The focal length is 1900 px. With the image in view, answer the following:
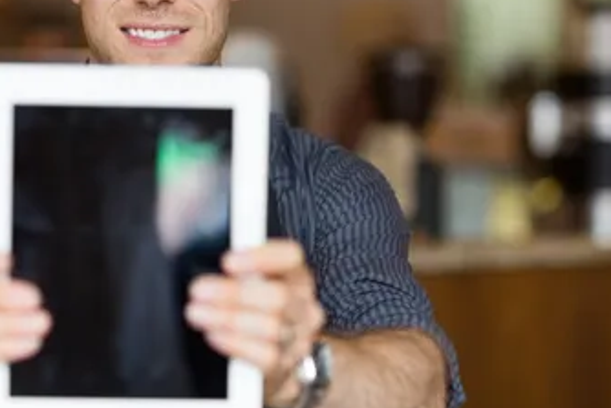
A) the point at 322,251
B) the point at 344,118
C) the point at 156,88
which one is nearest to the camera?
the point at 156,88

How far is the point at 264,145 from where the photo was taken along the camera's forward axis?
4.11 feet

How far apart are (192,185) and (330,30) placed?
6624mm

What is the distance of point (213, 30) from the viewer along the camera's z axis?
154 cm

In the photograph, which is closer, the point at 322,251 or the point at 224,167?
the point at 224,167

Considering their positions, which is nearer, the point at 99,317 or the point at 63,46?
the point at 99,317

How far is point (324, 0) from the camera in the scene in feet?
25.6

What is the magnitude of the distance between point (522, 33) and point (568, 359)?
19.6ft

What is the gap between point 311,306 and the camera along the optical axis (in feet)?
4.12

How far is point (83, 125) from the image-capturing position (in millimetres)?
1245

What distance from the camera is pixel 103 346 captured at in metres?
1.24

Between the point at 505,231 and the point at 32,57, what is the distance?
124 cm

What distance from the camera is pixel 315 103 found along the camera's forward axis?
7832 millimetres

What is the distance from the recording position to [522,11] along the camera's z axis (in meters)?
10.1

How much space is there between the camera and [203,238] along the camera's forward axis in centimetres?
125

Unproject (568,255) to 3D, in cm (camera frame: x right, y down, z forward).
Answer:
(60, 12, 436)

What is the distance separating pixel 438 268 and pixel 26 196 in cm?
283

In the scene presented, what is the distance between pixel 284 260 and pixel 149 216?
10 cm

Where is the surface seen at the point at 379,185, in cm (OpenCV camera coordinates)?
(6, -2, 164)

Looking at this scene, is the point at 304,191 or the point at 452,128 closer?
the point at 304,191

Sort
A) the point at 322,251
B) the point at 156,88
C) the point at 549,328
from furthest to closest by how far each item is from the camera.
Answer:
the point at 549,328, the point at 322,251, the point at 156,88

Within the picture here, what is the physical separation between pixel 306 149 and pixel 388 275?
0.16 meters

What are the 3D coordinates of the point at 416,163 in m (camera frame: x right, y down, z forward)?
(0.25, -0.09, 4.30)
